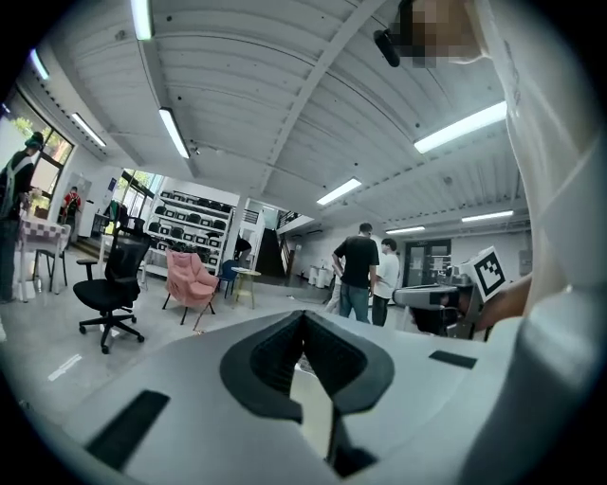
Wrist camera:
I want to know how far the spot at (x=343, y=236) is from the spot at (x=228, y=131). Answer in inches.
169.9 in.
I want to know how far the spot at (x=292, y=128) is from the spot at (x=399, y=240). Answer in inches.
204.3 in.
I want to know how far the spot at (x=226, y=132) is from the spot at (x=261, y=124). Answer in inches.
26.4 in.
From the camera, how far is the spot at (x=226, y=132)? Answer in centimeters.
185.2 cm.
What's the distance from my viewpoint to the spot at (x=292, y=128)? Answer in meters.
1.750 m.
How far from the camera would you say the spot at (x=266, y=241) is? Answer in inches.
209.1 in.
